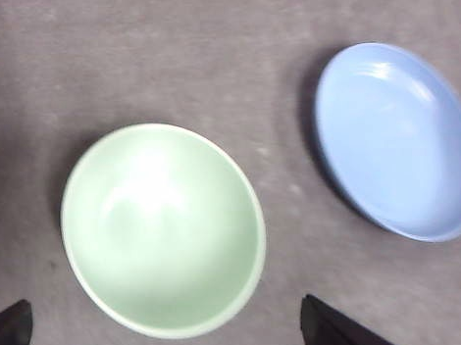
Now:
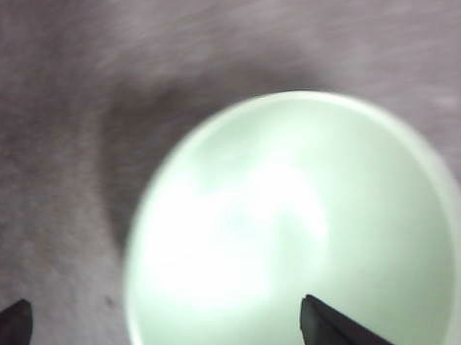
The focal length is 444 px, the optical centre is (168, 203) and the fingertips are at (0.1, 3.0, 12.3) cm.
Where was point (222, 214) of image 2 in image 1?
[120, 205]
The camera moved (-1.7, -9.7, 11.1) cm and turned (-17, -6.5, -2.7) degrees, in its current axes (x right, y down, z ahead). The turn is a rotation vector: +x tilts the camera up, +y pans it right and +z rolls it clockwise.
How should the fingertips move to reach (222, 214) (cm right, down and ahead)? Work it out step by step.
In image 1: (120, 205)
Lens distortion: small
Without the rotation = (120, 205) rotated by (17, 6.5, 2.7) degrees = (173, 69)
Shift in y = 69 - 214 = -145 px
Pixels from centre = 69 - 203 = -134 px
Depth = (focal length * move down - pixels from centre * move ahead) / shift = (444 * (-9.7) - (-134) * 11.1) / (-145) = (-4306.8 - (-1487.4)) / (-145) = -2819.4 / (-145) = 19.4 cm
Right of the camera = (x - centre x) * depth / focal length = (222 - 168) * 19.4 / 444 = 2.4 cm
Down from the camera = (y - centre y) * depth / focal length = (214 - 203) * 19.4 / 444 = 0.5 cm
Offset = (right, down, depth) - fingertips = (2.4, 0.5, 19.4) - (0.1, 3.0, 12.3) = (2.3, -2.5, 7.1) cm
If I closed now, would that point be between the fingertips? no
